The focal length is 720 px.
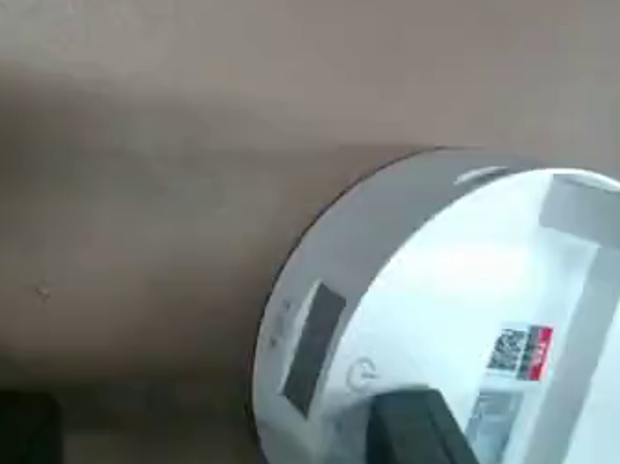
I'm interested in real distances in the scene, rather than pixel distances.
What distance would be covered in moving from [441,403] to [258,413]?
0.177ft

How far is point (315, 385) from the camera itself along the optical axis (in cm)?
15.6

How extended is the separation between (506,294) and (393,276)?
0.109 ft

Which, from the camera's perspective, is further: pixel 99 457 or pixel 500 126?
pixel 500 126

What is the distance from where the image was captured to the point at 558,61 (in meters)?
0.206

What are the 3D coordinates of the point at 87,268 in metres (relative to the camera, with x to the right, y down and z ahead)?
(-0.051, 0.008, 0.161)

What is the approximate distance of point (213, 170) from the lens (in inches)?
6.66

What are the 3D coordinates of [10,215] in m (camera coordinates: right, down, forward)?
(-0.065, -0.004, 0.151)

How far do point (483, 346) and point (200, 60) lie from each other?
0.093 m

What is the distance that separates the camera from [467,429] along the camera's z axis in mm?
180

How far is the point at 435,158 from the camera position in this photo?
7.29 inches

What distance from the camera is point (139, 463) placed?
178 mm

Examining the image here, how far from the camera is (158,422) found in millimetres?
177

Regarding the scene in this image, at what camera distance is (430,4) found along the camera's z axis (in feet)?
0.604

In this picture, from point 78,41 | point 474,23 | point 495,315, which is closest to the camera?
point 78,41

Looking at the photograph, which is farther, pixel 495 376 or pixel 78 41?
pixel 495 376

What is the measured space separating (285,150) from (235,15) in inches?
1.37

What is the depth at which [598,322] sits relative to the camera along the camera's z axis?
18.8cm

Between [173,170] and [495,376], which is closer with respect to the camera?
[173,170]

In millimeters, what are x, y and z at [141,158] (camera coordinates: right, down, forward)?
(-39, -17, 161)

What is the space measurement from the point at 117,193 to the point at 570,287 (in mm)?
115

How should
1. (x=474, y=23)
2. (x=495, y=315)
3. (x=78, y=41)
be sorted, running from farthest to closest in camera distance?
(x=474, y=23) → (x=495, y=315) → (x=78, y=41)

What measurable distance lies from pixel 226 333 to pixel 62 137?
6.3 centimetres
